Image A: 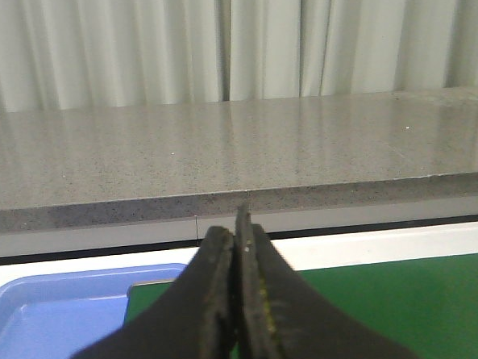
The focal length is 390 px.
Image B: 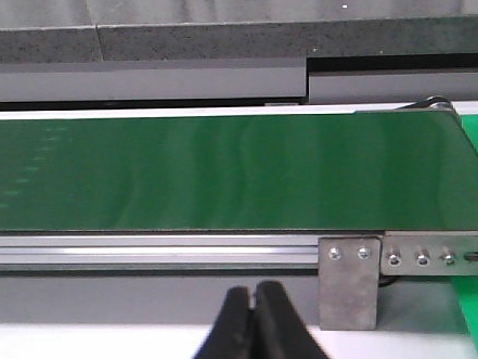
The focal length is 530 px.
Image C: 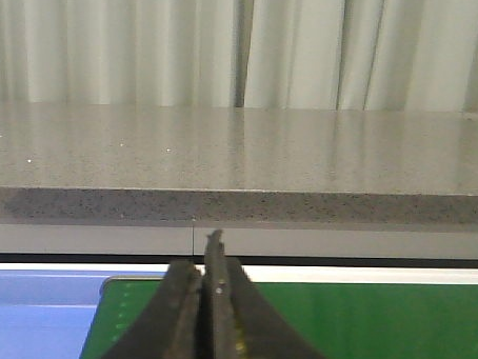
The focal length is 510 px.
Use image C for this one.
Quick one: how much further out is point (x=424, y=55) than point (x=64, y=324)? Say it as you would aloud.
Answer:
six hundred fifty-five millimetres
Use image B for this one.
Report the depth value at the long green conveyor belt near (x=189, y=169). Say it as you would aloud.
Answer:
three hundred fifty-one millimetres
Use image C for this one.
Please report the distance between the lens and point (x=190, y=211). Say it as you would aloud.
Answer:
six hundred two millimetres
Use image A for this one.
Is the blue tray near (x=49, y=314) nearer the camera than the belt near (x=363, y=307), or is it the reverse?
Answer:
the belt
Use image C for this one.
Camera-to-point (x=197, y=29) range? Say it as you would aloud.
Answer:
one thousand eighty-six millimetres
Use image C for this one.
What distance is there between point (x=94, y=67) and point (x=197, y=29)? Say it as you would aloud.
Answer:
two hundred forty millimetres
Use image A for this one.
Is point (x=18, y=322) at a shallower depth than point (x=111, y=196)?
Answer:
yes
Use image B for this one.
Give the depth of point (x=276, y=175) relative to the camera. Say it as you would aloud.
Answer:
three hundred thirty-nine millimetres
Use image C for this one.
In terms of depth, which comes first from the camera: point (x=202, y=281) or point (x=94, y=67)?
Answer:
point (x=202, y=281)
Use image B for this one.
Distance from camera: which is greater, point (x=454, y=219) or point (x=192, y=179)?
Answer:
point (x=192, y=179)
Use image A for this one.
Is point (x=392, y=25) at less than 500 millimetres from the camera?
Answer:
no
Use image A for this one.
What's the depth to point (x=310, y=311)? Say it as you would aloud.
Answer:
seventy-five millimetres
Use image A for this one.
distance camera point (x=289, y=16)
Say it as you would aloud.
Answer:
one thousand twenty-five millimetres
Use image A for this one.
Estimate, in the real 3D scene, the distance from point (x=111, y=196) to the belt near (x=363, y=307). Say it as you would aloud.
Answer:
three hundred eighty-six millimetres
